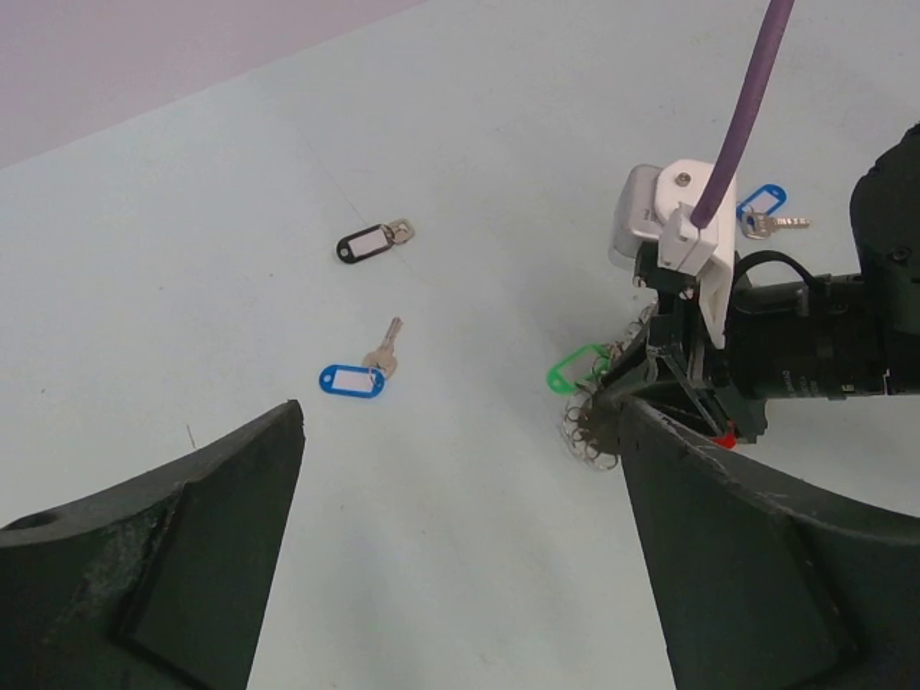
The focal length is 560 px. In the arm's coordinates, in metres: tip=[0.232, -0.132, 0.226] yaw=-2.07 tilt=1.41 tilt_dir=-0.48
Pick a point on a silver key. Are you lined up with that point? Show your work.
Silver key: pixel (381, 358)
Going straight down, the gripper lands at: (494, 562)
Gap right in the picture ≈ -0.077 m
Gap up in the picture ≈ 0.141 m
Picture right, in the arm's axes = (cos(yaw), sin(yaw)) = (cos(-2.07), sin(-2.07)) = (-0.479, -0.878)
Picture up, in the arm's axes = (-sin(yaw), cos(yaw)) = (0.878, -0.479)
Move = gap right × picture right + gap up × picture up = -0.077 × (-0.479, -0.878) + 0.141 × (0.878, -0.479) = (0.161, 0.000) m
Goal = tip + move = (0.232, -0.132) + (0.161, 0.000) = (0.393, -0.132) m
Length of the move = √(0.161² + 0.000²) = 0.161 m
Lined up (within 0.02 m)? 0.161 ≥ 0.02, so no
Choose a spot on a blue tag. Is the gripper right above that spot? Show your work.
Blue tag: pixel (355, 381)
Going straight down, the gripper lands at: (494, 562)
Gap right in the picture ≈ -0.094 m
Gap up in the picture ≈ 0.123 m
Picture right, in the arm's axes = (cos(yaw), sin(yaw)) = (cos(-2.07), sin(-2.07)) = (-0.479, -0.878)
Picture up, in the arm's axes = (-sin(yaw), cos(yaw)) = (0.878, -0.479)
Move = gap right × picture right + gap up × picture up = -0.094 × (-0.479, -0.878) + 0.123 × (0.878, -0.479) = (0.153, 0.024) m
Goal = tip + move = (0.232, -0.132) + (0.153, 0.024) = (0.385, -0.108) m
Length of the move = √(0.153² + 0.024²) = 0.155 m
Lined up (within 0.02 m)? 0.155 ≥ 0.02, so no
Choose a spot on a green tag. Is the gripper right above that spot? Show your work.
Green tag: pixel (585, 365)
Going straight down, the gripper lands at: (494, 562)
Gap right in the picture ≈ 0.069 m
Gap up in the picture ≈ 0.130 m
Picture right, in the arm's axes = (cos(yaw), sin(yaw)) = (cos(-2.07), sin(-2.07)) = (-0.479, -0.878)
Picture up, in the arm's axes = (-sin(yaw), cos(yaw)) = (0.878, -0.479)
Move = gap right × picture right + gap up × picture up = 0.069 × (-0.479, -0.878) + 0.130 × (0.878, -0.479) = (0.081, -0.123) m
Goal = tip + move = (0.232, -0.132) + (0.081, -0.123) = (0.313, -0.255) m
Length of the move = √(0.081² + (-0.123)²) = 0.147 m
Lined up (within 0.02 m)? 0.147 ≥ 0.02, so no
